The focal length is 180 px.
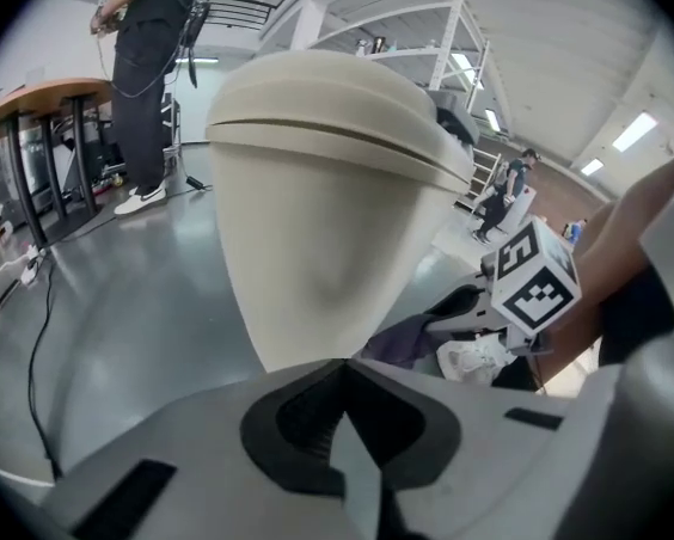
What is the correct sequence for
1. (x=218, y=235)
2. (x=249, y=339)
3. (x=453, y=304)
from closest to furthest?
1. (x=453, y=304)
2. (x=249, y=339)
3. (x=218, y=235)

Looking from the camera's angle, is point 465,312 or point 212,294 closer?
point 465,312

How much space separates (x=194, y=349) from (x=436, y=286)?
814 millimetres

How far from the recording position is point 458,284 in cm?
22.6

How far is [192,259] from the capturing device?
0.508 meters

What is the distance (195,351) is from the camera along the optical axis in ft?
0.998

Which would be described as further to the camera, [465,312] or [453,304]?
[453,304]

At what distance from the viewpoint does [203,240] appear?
1.959 ft

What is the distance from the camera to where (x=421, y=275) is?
71.0 cm

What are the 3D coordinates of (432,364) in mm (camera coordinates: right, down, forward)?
(240, 243, 394)

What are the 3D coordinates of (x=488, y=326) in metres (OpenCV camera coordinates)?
(0.154, 0.058, 0.147)

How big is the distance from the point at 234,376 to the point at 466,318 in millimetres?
396

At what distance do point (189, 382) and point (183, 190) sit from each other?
1.295 metres

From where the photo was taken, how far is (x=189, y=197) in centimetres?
88.6

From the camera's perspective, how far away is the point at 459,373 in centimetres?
35.0

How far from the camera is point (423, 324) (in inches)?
9.38

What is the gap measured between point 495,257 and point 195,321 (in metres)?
0.562

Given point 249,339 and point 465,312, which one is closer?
point 465,312

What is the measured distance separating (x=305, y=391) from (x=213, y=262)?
0.598 m

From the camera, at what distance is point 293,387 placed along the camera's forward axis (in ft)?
0.249

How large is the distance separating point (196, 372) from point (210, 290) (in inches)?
8.90

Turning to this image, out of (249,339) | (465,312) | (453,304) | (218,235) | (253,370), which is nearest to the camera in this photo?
(465,312)

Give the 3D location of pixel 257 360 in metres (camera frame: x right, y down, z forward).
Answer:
(-0.163, 0.185, 0.331)
